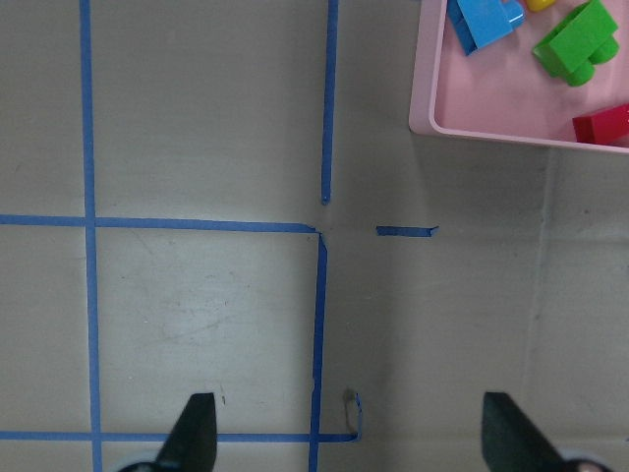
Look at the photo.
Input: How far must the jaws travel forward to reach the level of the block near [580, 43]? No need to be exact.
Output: 30 cm.
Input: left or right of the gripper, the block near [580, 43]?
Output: Pretty sure it's right.
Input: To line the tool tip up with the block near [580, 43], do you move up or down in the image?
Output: Up, in the camera frame.
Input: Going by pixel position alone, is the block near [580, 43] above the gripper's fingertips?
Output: Yes.
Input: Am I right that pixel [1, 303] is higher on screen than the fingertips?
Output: Yes.
